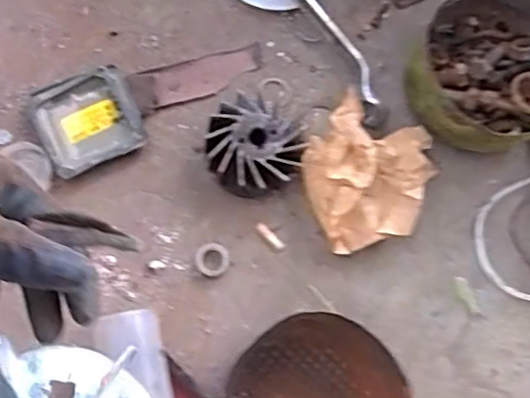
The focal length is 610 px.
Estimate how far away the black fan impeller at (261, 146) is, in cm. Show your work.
Edges: (254, 94), (254, 198)
Actual size ≈ 11.7 cm
Size in pixels = 198 − 94 = 104 px
Distance from the camera = focal length × actual size ÷ size in pixels = 610 × 11.7 ÷ 104 = 68.6 cm
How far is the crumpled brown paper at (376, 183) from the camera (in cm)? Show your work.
Edges: (351, 90), (351, 255)
Actual size ≈ 18.2 cm
Size in pixels = 255 − 90 = 165 px
Distance from the camera = focal length × actual size ÷ size in pixels = 610 × 18.2 ÷ 165 = 67.3 cm
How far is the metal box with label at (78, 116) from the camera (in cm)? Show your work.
Edges: (37, 141), (134, 98)
Actual size ≈ 12.6 cm
Size in pixels = √((134 − 37)² + (141 − 98)²) = 106 px
Distance from the camera = focal length × actual size ÷ size in pixels = 610 × 12.6 ÷ 106 = 72.5 cm
